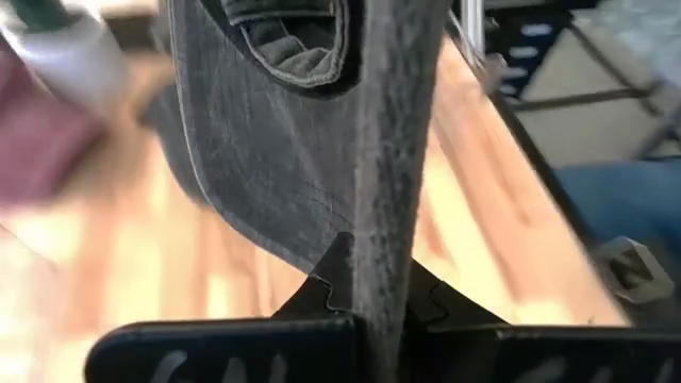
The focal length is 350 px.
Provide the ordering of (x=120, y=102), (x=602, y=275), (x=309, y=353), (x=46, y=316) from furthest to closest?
1. (x=120, y=102)
2. (x=602, y=275)
3. (x=46, y=316)
4. (x=309, y=353)

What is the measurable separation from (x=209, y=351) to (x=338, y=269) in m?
0.047

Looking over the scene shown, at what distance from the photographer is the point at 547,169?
0.396m

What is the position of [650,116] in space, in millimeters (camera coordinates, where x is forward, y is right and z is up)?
(1507, 1361, 344)

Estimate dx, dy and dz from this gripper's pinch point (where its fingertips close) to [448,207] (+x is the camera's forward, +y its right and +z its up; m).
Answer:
(0.252, 0.101, 0.005)

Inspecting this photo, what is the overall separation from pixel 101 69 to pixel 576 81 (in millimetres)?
1877

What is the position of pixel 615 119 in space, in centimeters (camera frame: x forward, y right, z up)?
(148.6, 118.9, 32.6)

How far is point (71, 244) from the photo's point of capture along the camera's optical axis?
316 millimetres

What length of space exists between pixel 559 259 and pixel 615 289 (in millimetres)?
51

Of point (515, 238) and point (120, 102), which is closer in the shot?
point (515, 238)

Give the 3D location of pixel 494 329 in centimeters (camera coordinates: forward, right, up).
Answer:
(3.6, 1.6, -1.4)

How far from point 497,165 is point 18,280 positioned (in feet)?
1.582

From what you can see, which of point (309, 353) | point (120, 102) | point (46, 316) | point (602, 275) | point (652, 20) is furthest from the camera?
point (652, 20)

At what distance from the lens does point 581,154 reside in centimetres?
136.2

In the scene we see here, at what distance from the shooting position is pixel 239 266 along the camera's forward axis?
31.6 centimetres

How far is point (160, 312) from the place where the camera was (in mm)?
290

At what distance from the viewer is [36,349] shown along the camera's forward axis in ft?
0.886

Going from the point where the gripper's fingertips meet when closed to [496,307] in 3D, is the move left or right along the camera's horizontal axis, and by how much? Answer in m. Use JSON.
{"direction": "right", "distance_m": 0.129}

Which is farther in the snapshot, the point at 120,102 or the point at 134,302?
the point at 120,102

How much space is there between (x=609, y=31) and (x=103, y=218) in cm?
244.4

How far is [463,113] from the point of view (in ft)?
1.429

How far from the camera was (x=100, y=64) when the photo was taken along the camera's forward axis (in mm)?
387

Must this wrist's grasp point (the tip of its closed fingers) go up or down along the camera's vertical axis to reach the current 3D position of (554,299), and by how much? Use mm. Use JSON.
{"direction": "down", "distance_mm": 79}

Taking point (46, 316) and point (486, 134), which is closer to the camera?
point (46, 316)

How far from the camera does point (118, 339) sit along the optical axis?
0.112 feet

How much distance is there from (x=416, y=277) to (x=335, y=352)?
0.147 feet

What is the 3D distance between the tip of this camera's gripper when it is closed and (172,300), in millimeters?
255
